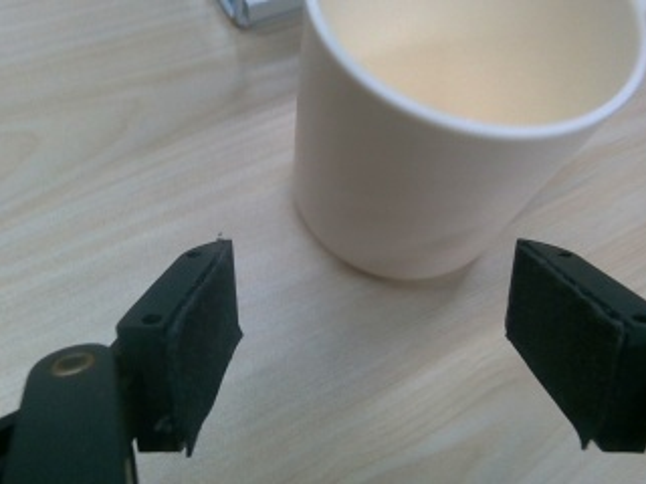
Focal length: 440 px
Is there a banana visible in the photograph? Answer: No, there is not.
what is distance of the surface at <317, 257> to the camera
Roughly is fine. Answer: roughly 17 cm
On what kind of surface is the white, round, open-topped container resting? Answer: On a light wood-grain surface.
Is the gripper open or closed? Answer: The gripper is open.
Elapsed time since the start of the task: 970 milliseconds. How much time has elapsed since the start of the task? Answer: 970 milliseconds.
